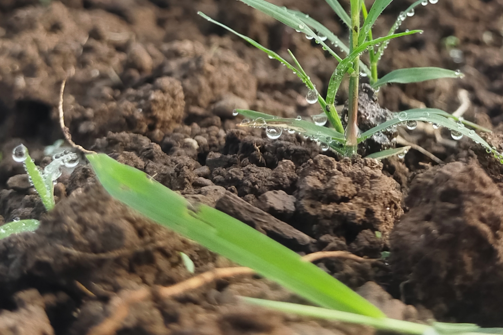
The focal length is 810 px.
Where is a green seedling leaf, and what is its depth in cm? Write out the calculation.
Pixel: (227, 238)
Opposite edges: (87, 158), (381, 317)
Apparent size = sqrt((381 - 87)^2 + (317 - 158)^2) = 334 px
Physical size: about 5.2 cm
Depth = focal length * physical size / apparent size = 810 * 5.2 / 334 = 12.6 cm
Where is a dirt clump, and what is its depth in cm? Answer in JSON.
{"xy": [487, 256], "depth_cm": 14.5}
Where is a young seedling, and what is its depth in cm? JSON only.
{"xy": [355, 25], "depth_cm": 16.5}
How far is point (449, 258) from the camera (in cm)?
14.3
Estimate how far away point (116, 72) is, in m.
0.230
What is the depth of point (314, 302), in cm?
12.4
